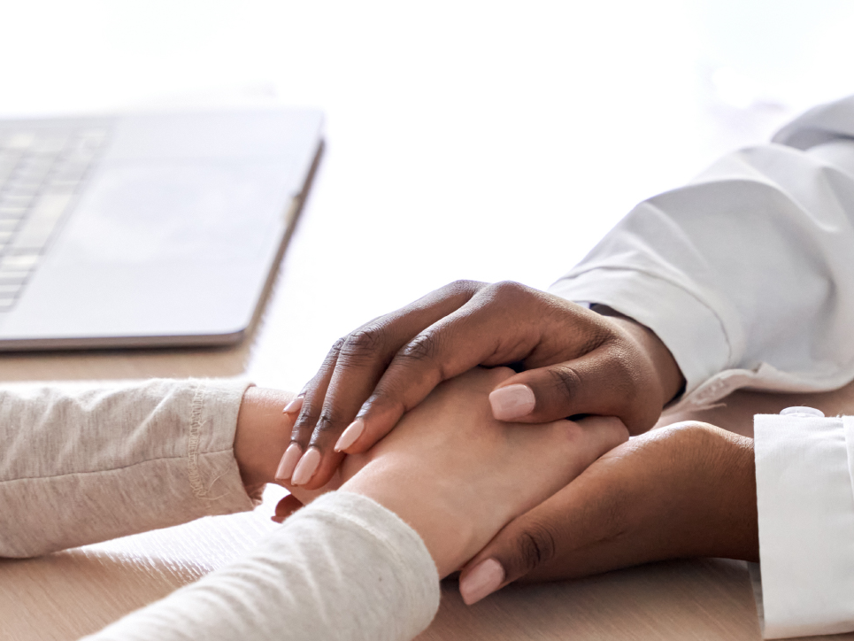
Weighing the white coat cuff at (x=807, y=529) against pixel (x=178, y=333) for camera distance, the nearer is the white coat cuff at (x=807, y=529).
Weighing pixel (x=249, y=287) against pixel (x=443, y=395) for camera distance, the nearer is pixel (x=443, y=395).
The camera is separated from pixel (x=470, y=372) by 85.6 cm.
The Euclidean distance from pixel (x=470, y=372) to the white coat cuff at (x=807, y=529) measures 21.8 cm.
